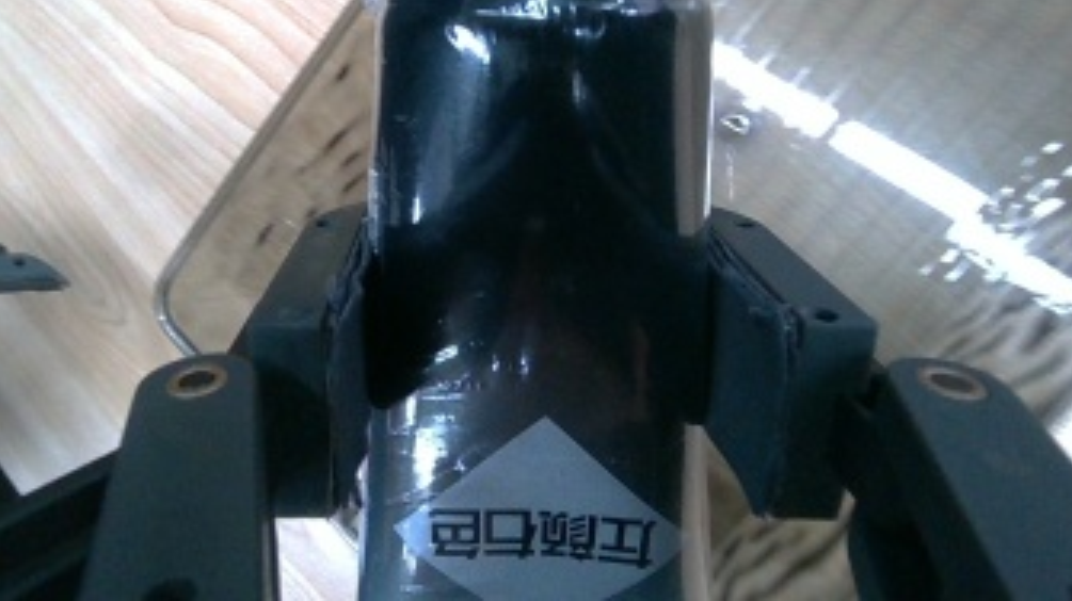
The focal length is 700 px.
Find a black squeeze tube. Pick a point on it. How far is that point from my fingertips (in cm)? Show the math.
Where the fingertips would meet: at (524, 257), depth ≈ 11.2 cm
Black squeeze tube: at (539, 206), depth ≈ 7.8 cm
Forward = object depth − fingertip depth = 7.8 − 11.2 = -3.4 cm
Right of the fingertips ≈ -0.1 cm
Down from the fingertips ≈ -0.8 cm
Distance = √(forward² + right² + down²) = √((-3.4)² + (-0.1)² + (-0.8)²) = 3.5 cm
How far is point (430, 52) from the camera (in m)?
0.08
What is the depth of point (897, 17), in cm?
18.6
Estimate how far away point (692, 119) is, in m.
0.08
